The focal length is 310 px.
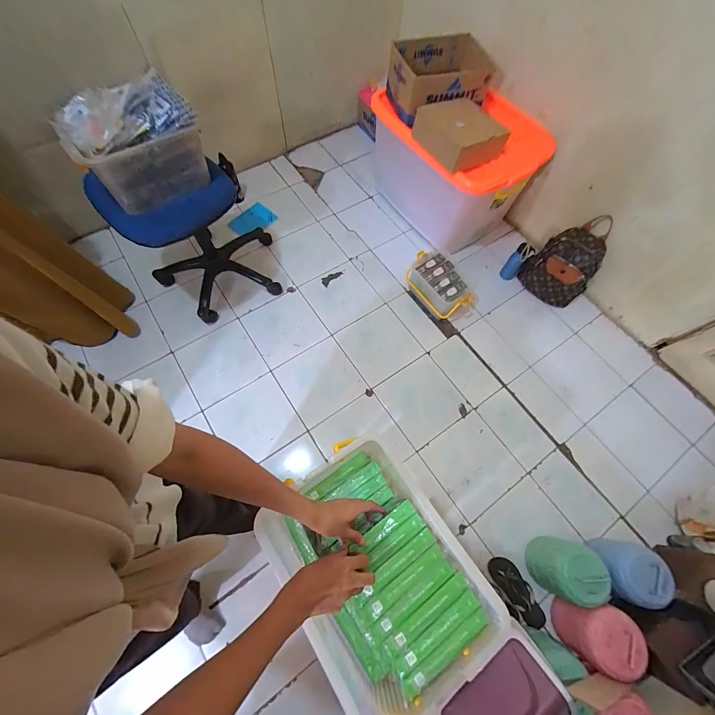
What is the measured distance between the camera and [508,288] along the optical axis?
1.438 metres

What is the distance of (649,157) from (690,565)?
1.334m

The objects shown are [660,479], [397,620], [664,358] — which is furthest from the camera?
[664,358]

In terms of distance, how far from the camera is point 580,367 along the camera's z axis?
131.2cm

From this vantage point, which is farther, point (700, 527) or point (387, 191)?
point (387, 191)

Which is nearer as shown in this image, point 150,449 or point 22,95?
point 150,449

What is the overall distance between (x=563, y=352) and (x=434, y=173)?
921 millimetres

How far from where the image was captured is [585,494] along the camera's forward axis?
3.653 feet

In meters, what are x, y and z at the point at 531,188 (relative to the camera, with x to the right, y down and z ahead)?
(0.786, -0.764, 1.405)

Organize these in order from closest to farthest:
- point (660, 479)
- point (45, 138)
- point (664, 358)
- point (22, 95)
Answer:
point (22, 95) < point (45, 138) < point (660, 479) < point (664, 358)

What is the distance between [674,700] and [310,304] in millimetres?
1592

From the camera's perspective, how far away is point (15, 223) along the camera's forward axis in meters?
0.774

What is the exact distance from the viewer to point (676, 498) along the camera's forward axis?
43.16 inches

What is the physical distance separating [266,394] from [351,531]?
2.624ft

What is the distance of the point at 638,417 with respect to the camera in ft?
4.005

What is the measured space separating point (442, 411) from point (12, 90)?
166.3cm

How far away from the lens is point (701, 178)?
105.5cm

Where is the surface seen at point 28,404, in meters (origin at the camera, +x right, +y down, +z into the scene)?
(-0.177, 0.025, 0.167)

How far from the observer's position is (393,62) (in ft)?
4.170

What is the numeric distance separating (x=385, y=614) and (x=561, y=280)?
137.3 centimetres

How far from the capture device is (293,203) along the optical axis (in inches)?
57.77

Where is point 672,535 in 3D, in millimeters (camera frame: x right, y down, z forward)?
(1050, 593, 1039)

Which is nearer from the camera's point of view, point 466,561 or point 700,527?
point 466,561
